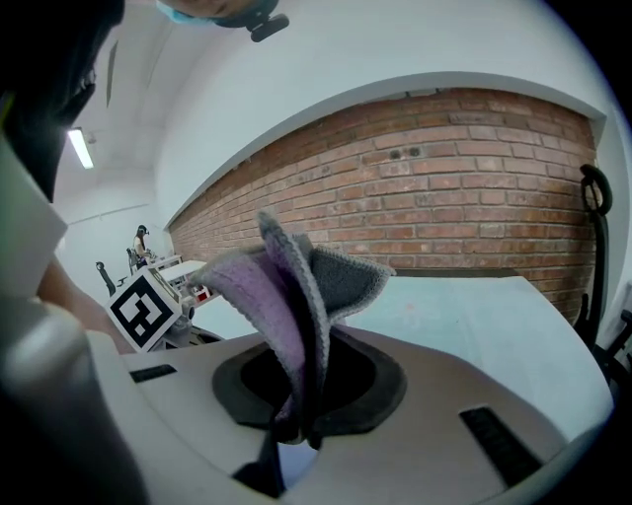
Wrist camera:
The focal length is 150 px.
[request] Depth to the point at (304, 350), please. (Unit: mm) Use a full sentence.
[reply] The point at (304, 350) has a depth from the camera of 76 millimeters.
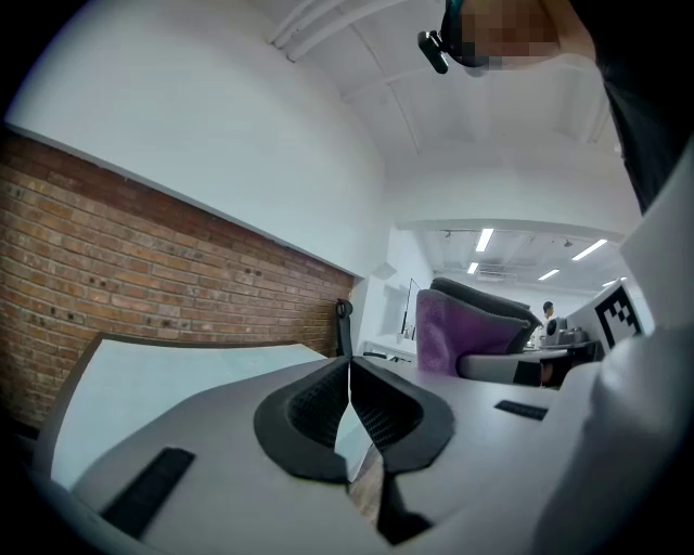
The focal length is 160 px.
[request] Depth to the point at (440, 159), please. (Unit: mm) Use a full sentence.
[reply] The point at (440, 159) has a depth from the camera of 1631 millimeters.
